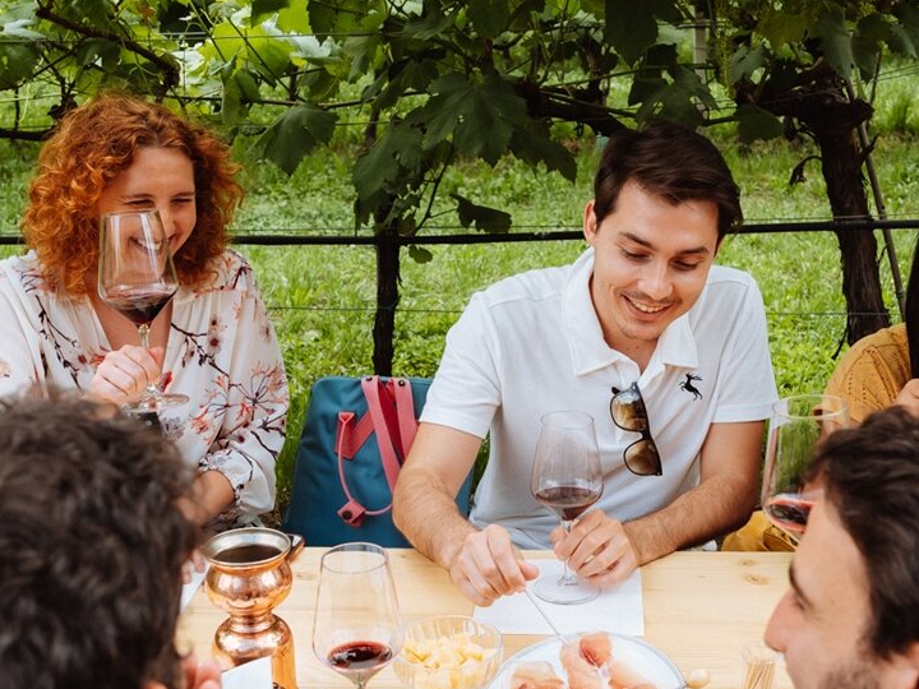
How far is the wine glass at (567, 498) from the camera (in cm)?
205.9
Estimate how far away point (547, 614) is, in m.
2.084
